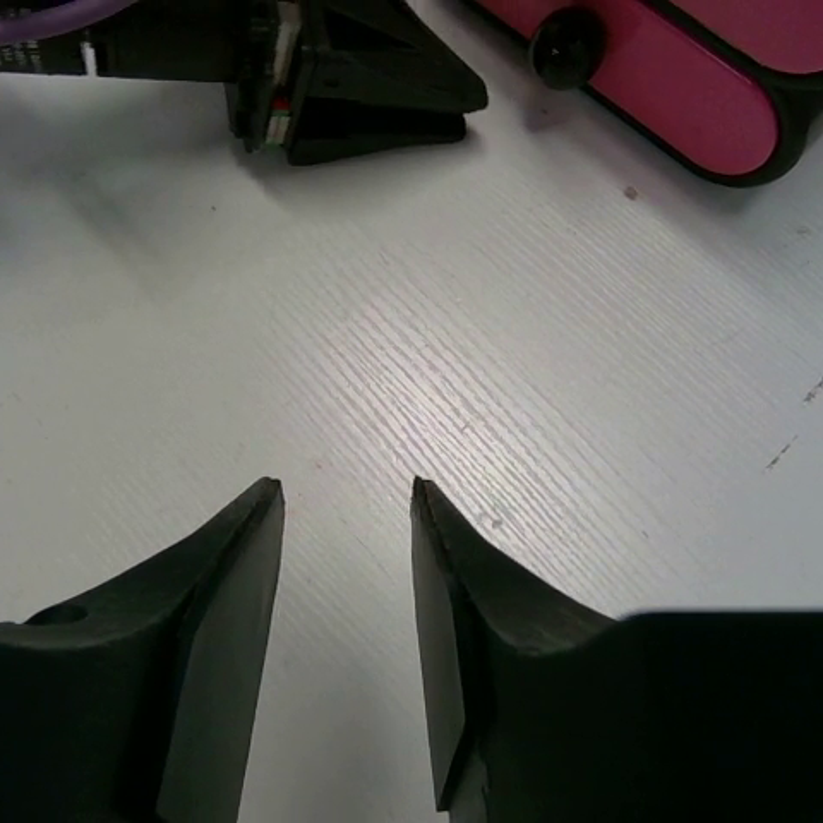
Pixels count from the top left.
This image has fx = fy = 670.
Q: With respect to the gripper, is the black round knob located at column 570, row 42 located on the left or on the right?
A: Easy: right.
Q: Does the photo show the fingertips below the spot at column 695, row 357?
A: Yes.
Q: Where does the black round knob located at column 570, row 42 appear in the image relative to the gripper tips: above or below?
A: The black round knob located at column 570, row 42 appears above the gripper tips in the image.
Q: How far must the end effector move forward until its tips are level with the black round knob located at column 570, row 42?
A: Roughly 207 millimeters ahead of the tips.
